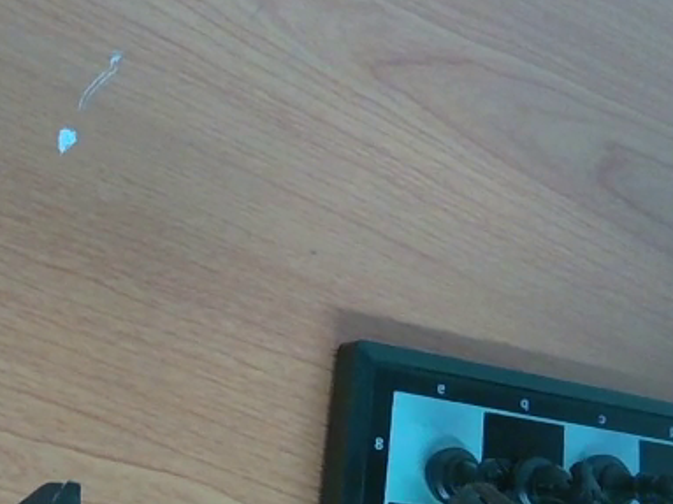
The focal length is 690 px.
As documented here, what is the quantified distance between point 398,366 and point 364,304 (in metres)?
0.028

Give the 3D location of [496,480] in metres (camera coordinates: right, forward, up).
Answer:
(0.049, 0.216, -0.071)

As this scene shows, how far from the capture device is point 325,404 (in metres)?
0.220

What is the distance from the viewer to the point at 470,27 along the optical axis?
28.7 cm

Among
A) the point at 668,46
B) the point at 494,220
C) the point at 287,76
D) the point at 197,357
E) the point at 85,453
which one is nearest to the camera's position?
the point at 85,453

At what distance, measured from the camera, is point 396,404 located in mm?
212

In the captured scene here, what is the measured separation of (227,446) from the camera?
0.203m

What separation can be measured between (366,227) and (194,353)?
7.6 cm

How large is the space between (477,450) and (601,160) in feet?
0.469

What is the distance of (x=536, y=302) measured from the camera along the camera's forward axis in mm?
266

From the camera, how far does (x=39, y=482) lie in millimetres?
178

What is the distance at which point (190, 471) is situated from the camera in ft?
0.645

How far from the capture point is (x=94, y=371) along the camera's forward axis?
0.192 m

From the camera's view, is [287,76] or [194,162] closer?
[194,162]

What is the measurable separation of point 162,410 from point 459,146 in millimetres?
149

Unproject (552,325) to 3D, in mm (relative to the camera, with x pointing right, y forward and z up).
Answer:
(80, 266, -28)

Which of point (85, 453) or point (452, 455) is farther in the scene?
point (452, 455)

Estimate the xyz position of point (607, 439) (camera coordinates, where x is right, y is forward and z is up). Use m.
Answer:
(0.091, 0.241, -0.064)

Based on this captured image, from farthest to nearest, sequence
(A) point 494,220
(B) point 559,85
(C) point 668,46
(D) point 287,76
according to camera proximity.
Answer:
(C) point 668,46 → (B) point 559,85 → (A) point 494,220 → (D) point 287,76

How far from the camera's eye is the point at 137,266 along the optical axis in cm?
20.6

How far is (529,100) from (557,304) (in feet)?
0.275

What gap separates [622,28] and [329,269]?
0.191 m

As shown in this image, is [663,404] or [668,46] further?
[668,46]
